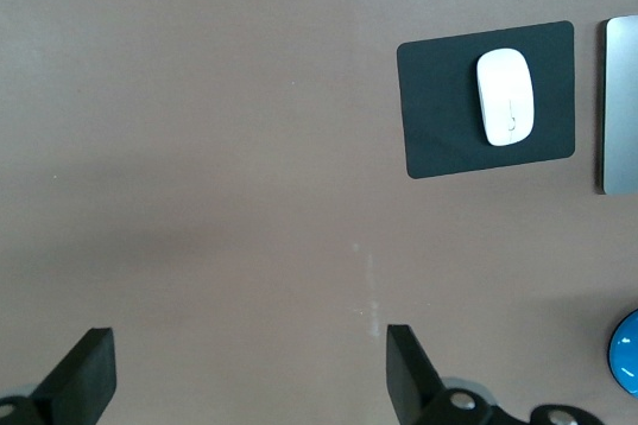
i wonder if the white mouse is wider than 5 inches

No

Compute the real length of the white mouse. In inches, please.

4.3

